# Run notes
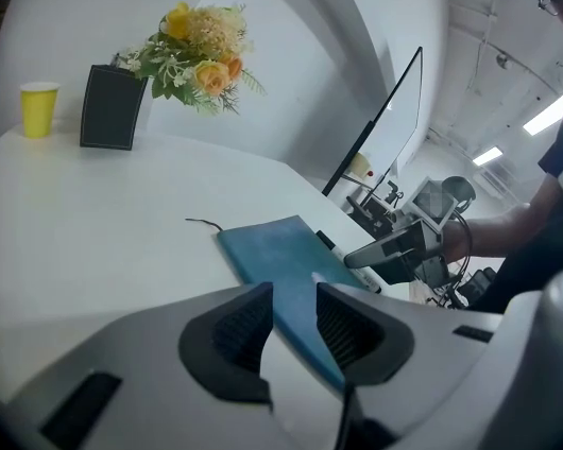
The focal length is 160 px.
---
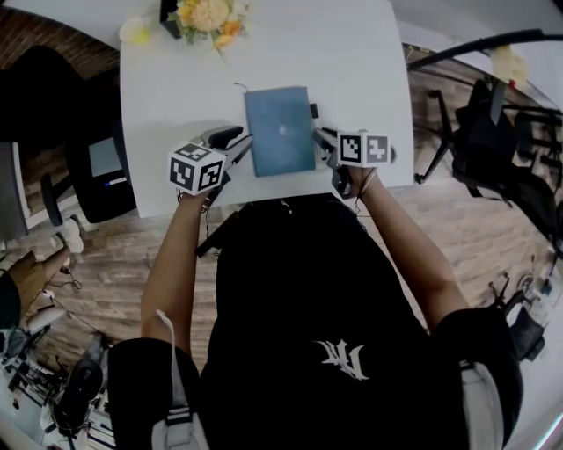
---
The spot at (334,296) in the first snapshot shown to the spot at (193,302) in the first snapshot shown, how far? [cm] roughly 8.1 centimetres
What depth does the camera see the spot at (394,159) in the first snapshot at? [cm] Roughly 153.6 centimetres.
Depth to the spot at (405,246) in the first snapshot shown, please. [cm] Around 19.2 centimetres.
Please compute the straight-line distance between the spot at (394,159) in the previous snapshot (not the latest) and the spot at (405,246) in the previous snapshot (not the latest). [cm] Approximately 194.7 centimetres.
